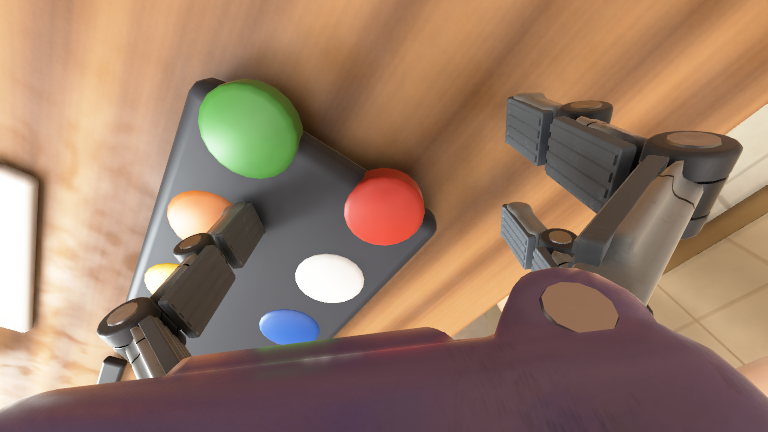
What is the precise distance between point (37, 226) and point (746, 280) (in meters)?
1.81

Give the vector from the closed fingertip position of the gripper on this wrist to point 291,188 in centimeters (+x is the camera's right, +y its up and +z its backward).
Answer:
(-4.3, 0.4, 0.3)

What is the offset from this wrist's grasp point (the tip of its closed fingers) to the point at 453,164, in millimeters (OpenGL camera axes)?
(44, 20, -17)

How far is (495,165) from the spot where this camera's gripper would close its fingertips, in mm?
74

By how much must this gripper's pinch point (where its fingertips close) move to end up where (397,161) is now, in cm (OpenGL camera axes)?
(1.2, 2.1, -1.6)

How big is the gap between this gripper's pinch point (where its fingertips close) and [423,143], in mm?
41

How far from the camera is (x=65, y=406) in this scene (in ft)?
0.11

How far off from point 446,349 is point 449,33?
14.0cm

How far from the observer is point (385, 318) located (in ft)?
0.79

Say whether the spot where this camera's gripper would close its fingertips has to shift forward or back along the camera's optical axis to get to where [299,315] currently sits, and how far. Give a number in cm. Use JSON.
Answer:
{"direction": "forward", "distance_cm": 4.9}

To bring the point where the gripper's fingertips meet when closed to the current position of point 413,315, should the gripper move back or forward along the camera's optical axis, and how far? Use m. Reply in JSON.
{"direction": "forward", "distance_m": 0.091}

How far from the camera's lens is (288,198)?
0.15 meters

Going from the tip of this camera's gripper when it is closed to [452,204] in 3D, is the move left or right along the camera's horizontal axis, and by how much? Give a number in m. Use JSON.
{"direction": "right", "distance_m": 0.047}

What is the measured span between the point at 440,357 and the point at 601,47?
169 millimetres

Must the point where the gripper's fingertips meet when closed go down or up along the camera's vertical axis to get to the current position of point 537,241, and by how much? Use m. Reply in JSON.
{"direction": "down", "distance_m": 0.022}

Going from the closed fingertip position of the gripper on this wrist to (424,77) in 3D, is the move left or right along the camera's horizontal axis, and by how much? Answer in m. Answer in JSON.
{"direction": "right", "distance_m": 0.024}

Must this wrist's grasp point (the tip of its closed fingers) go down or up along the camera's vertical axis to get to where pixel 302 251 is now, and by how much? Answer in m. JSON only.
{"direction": "down", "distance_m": 0.031}

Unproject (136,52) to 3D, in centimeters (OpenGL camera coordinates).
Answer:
(-11.5, 7.6, -13.2)

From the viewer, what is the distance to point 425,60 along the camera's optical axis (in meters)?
0.14

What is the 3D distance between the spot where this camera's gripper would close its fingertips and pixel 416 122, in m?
0.04
